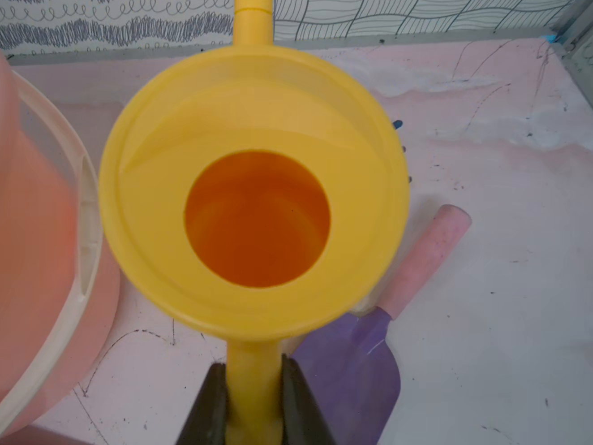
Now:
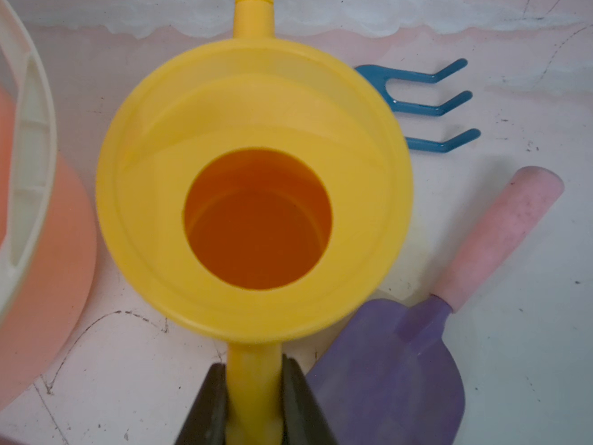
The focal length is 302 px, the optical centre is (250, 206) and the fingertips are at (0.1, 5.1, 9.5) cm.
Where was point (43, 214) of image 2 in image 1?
[98, 261]
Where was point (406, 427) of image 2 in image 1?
[356, 410]
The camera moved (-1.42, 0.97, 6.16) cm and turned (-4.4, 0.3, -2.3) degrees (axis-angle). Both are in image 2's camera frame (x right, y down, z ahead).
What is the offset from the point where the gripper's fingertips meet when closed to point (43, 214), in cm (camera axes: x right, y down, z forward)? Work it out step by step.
In image 1: (98, 261)
Lens distortion: small
With the camera's turn undone = (98, 261) rotated by (4.4, -0.3, 2.3) degrees = (96, 231)
Disparity in x = 96 − 43 = 53 px
Pixels from centre = 96 − 250 = -154 px
Depth = (focal length × move right − pixels from centre × move ahead) ÷ disparity = (302 × (-1.42) − (-154) × 6.16) ÷ 53 = (-428.84 − (-948.64)) ÷ 53 = 519.8 ÷ 53 = 9.8 cm
Right of the camera = (x − centre x) × depth ÷ focal length = (43 − 250) × 9.8 ÷ 302 = -6.7 cm
Down from the camera = (y − centre y) × depth ÷ focal length = (214 − 206) × 9.8 ÷ 302 = 0.3 cm
Offset = (right, down, depth) − fingertips = (-6.7, 0.3, 9.8) − (0.1, 5.1, 9.5) = (-6.8, -4.8, 0.3) cm
Between the fingers? no
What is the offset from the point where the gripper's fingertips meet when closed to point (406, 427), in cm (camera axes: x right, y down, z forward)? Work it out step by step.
In image 1: (356, 410)
Lens distortion: small
With the camera's turn undone = (356, 410) rotated by (4.4, -0.3, 2.3) degrees = (342, 381)
Disparity in x = 342 − 406 = -64 px
Pixels from centre = 342 − 250 = 92 px
Depth = (focal length × move right − pixels from centre × move ahead) ÷ disparity = (302 × (-1.42) − 92 × 6.16) ÷ (-64) = (-428.84 − 566.72) ÷ (-64) = -995.56 ÷ (-64) = 15.6 cm
Right of the camera ≈ 8.1 cm
Down from the camera ≈ 10.7 cm
Offset = (right, down, depth) − fingertips = (8.1, 10.7, 15.6) − (0.1, 5.1, 9.5) = (8.0, 5.6, 6.1) cm
Between the fingers? no
